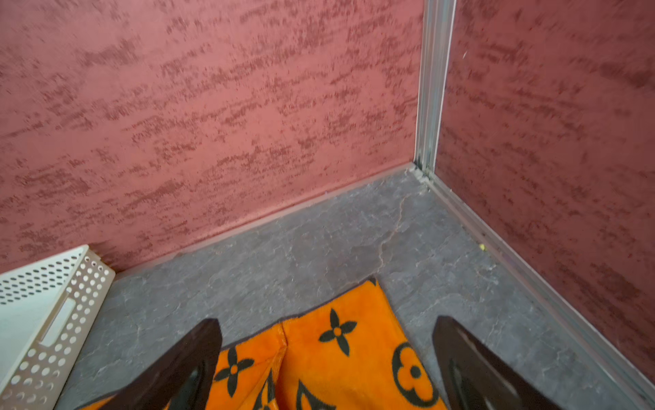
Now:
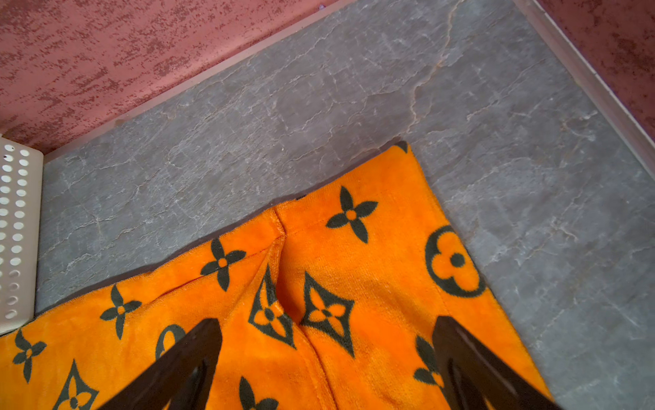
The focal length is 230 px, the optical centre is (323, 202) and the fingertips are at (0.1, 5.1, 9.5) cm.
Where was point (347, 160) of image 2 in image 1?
[337, 289]
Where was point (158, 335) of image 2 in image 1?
out of view
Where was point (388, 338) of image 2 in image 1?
out of view
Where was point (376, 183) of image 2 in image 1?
[355, 307]
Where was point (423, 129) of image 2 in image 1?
[388, 270]
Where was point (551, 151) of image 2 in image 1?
[472, 290]
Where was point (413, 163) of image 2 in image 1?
[380, 294]
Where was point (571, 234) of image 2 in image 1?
[497, 354]
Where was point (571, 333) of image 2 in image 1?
out of view
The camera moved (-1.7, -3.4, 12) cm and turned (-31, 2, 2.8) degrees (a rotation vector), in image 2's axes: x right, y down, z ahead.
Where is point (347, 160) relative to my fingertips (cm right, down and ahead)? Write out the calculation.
In image 1: (337, 289)
Lens distortion: small
Corrected for the turn = (337, 289) rotated by (31, -2, -2.8) degrees = (329, 160)
Parallax in x = 329 − 347 = -18 px
Pixels from centre = 329 − 323 = 6 px
Depth = (focal length × move right − pixels from centre × move ahead) / parallax = (230 × (-1.7) − 6 × 12) / (-18) = (-391 − 72) / (-18) = -463 / (-18) = 25.7 cm
Right of the camera ≈ 2.7 cm
Down from the camera ≈ -4.4 cm
Offset = (right, down, depth) − fingertips = (2.7, -4.4, 25.7) − (0.1, 5.1, 9.5) = (2.6, -9.5, 16.2) cm
Would closing now pinch that exact spot? no
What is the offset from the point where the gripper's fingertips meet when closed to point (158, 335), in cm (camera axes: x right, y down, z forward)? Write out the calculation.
In image 1: out of view, so can't triangulate
Depth ≈ 24.9 cm
Right of the camera ≈ -17.9 cm
Down from the camera ≈ 13.4 cm
Offset = (right, down, depth) − fingertips = (-17.9, 13.4, 24.9) − (0.1, 5.1, 9.5) = (-18.0, 8.3, 15.4) cm
Would closing now pinch that exact spot? no
